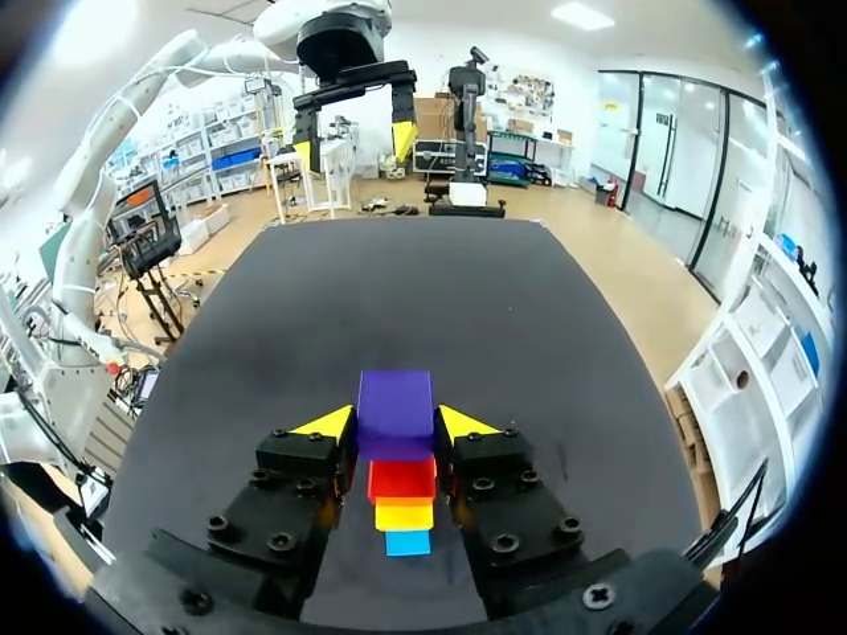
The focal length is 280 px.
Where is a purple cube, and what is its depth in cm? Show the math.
Location: (393, 393)
Edges: (357, 415), (432, 415)
Apparent size = 432 − 357 = 75 px
True size ≈ 2.7 cm
Distance from the camera = focal length × true size ÷ apparent size = 280 × 2.7 ÷ 75 = 10.1 cm
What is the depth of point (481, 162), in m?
3.233
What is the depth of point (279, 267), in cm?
46.5
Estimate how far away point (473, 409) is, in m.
0.260
